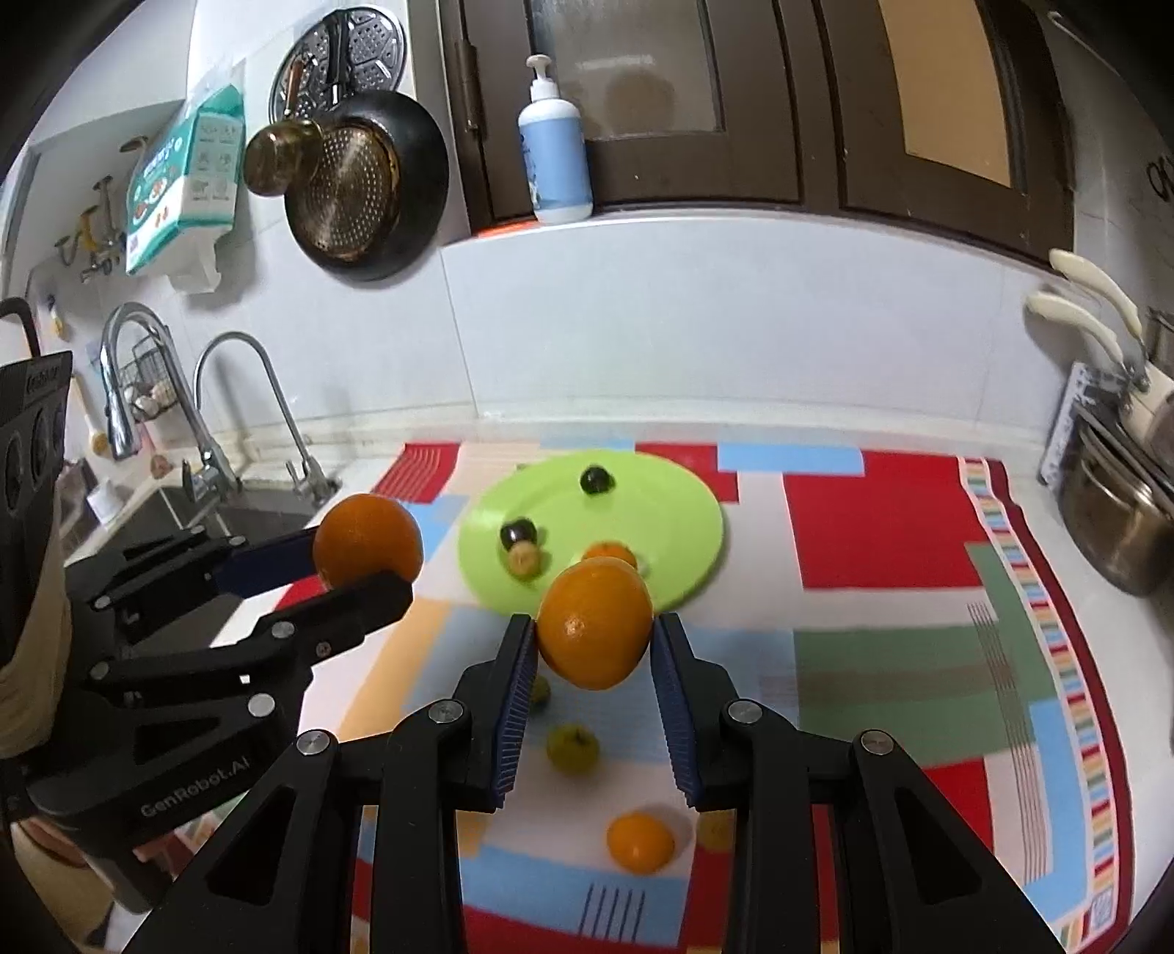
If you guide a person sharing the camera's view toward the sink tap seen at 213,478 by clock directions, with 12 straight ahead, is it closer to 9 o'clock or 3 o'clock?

9 o'clock

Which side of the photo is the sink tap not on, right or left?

right

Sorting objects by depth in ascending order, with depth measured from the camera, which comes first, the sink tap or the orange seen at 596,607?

the orange

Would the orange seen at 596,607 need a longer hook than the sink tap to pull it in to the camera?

no

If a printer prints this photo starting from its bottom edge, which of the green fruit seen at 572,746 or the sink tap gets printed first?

the green fruit

